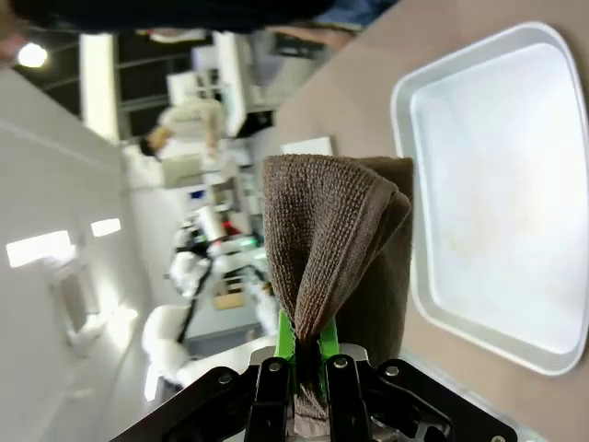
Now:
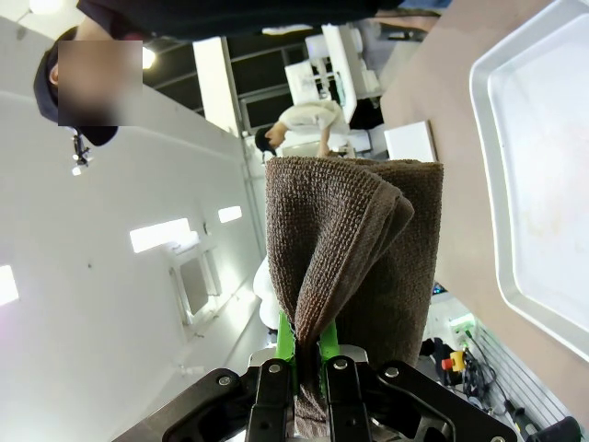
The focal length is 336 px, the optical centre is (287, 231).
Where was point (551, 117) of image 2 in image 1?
[484, 138]
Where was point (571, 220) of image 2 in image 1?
[501, 237]
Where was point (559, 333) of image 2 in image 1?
[491, 345]
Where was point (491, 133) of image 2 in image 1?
[412, 151]
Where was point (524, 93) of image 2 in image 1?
[454, 113]
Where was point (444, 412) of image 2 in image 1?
on the gripper
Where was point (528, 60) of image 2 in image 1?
[464, 80]
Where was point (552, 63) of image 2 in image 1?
[493, 85]
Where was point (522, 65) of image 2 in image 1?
[455, 85]
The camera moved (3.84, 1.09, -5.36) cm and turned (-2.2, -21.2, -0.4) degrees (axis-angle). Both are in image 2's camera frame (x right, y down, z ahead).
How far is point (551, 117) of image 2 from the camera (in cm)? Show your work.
In image 1: (484, 138)
Lens distortion: too large to triangulate
Estimated depth ≈ 28.1 cm
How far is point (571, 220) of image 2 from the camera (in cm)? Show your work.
In image 1: (501, 237)
Lens distortion: too large to triangulate
Estimated depth ≈ 28.2 cm
